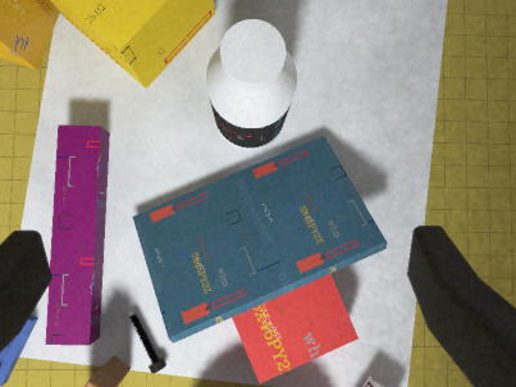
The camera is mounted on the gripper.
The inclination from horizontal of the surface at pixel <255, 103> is 67°.
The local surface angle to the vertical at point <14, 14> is 0°.
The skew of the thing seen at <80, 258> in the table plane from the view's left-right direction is 88°.
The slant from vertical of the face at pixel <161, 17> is 0°.
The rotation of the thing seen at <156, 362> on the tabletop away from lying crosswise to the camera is 63°.
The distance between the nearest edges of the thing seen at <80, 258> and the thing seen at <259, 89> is 76 mm.
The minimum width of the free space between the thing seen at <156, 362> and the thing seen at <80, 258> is 21 mm.
